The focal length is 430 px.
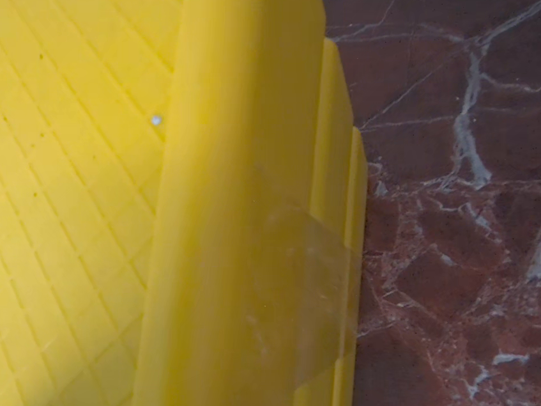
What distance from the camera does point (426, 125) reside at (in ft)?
0.993

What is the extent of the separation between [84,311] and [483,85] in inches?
10.90

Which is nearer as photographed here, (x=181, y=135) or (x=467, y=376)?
(x=181, y=135)

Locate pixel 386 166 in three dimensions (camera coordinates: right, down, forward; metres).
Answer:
(0.066, -0.020, 0.303)

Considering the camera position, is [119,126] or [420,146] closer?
[119,126]

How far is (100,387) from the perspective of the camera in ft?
0.263

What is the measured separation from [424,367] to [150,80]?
0.235 metres

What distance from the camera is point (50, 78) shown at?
0.103 m

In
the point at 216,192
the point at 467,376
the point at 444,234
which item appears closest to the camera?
the point at 216,192

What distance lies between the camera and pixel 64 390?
3.23 inches

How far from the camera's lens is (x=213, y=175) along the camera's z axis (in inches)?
3.10

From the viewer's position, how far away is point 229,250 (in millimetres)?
79

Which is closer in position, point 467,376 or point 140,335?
point 140,335

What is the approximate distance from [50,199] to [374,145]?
24.3 centimetres

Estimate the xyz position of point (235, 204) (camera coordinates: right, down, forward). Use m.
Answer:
(-0.007, 0.000, 0.081)

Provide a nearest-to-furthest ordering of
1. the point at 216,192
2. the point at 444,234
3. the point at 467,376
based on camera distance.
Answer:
1. the point at 216,192
2. the point at 467,376
3. the point at 444,234

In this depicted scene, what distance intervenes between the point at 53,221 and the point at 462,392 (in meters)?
0.244

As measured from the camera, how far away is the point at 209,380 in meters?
0.073

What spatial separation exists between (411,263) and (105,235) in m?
0.229

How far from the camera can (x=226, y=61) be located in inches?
3.30

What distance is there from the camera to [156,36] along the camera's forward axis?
9.6 centimetres

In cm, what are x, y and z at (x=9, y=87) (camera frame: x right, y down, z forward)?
(-7.1, -3.0, 10.6)

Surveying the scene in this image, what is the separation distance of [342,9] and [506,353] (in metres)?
0.223
